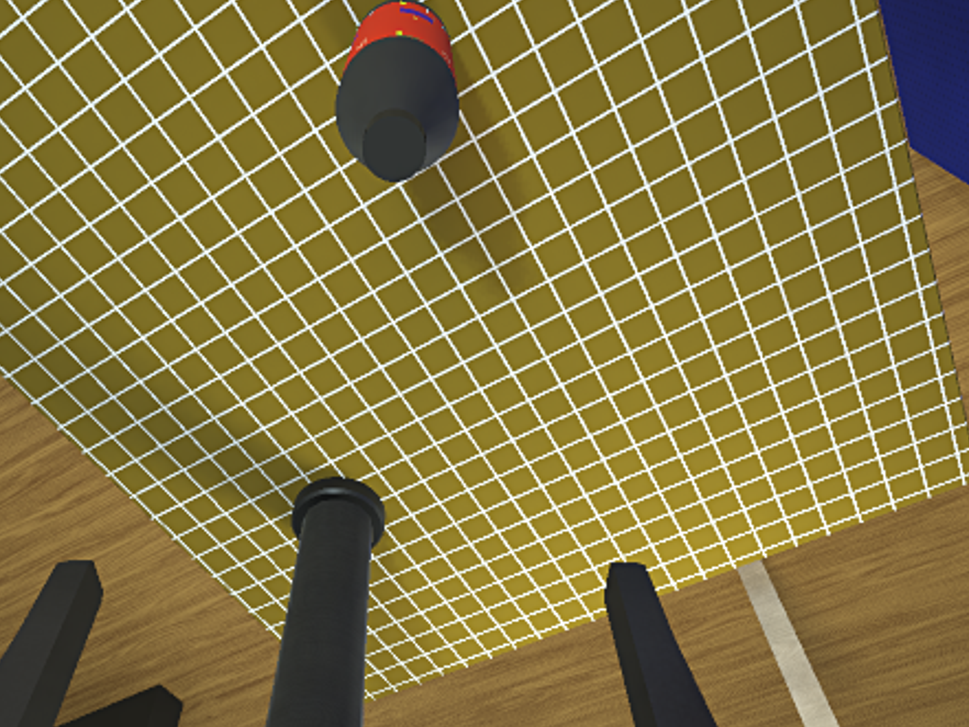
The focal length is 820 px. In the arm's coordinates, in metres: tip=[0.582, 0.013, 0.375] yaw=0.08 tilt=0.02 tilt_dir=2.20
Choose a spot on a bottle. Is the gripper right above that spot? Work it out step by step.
Bottle: at (398, 91)
Going straight down, the gripper lands at: (393, 126)
Error right in the image ~ 0.002 m
Error up in the image ~ 0.007 m
Image right, in the arm's axes = (cos(yaw), sin(yaw)) = (cos(0.08), sin(0.08)) = (0.997, 0.080)
Image up, in the arm's axes = (-sin(yaw), cos(yaw)) = (-0.080, 0.997)
Move = error right * image right + error up * image up = 0.002 * (0.997, 0.080) + 0.007 * (-0.080, 0.997) = (0.001, 0.007) m
Goal = tip + move = (0.582, 0.013) + (0.001, 0.007) = (0.583, 0.020) m
Distance to move = sqrt(0.001**2 + 0.007**2) = 0.007 m
Lined up (within 0.02 m)? 0.007 < 0.02, so yes
